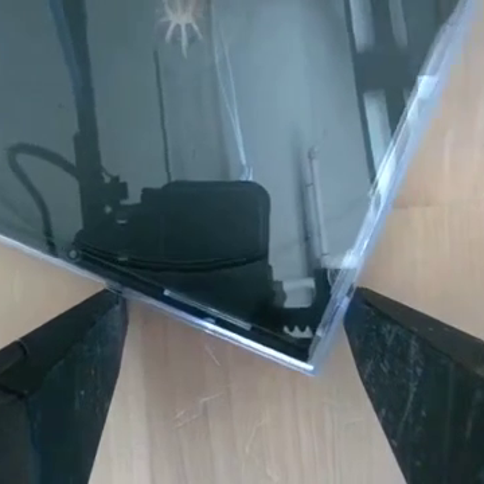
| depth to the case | 10.7 cm. |
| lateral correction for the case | Right. |
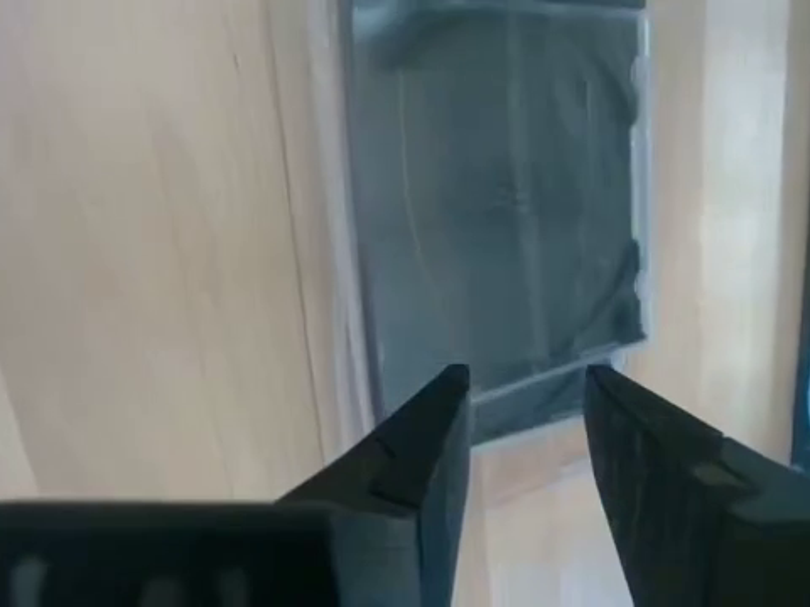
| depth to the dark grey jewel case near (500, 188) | 21.0 cm. |
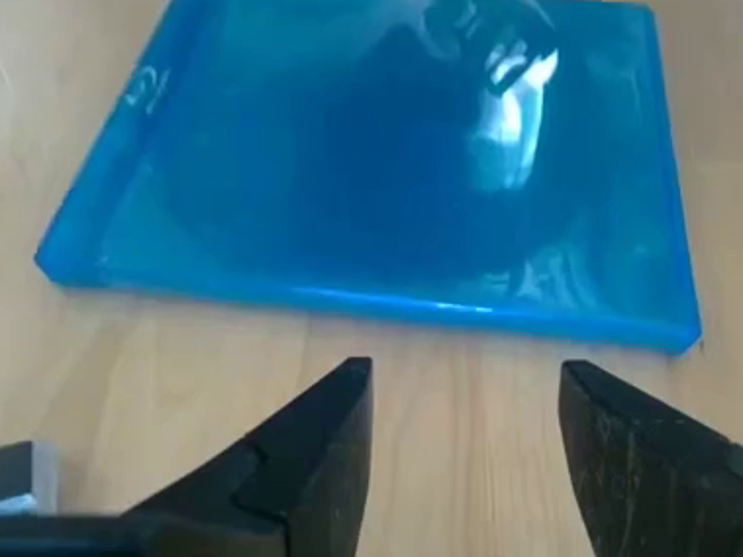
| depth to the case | 19.9 cm. |
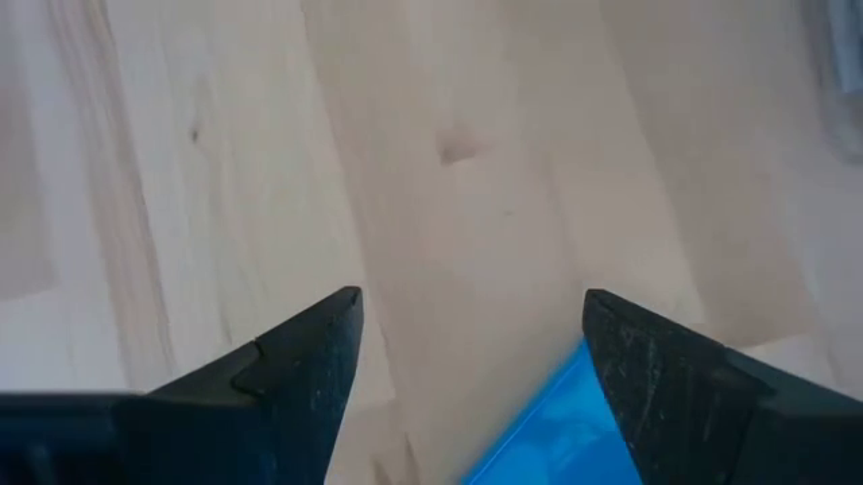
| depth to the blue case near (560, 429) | 17.6 cm. |
